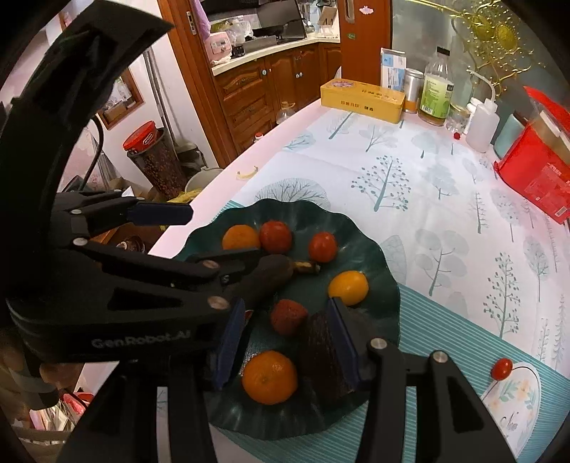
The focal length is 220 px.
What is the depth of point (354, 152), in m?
0.315
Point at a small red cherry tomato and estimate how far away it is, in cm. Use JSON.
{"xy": [323, 246], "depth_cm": 20.4}
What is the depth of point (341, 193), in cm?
27.3
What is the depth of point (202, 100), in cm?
81.0
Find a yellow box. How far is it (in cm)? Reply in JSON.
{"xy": [383, 103], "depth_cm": 33.9}
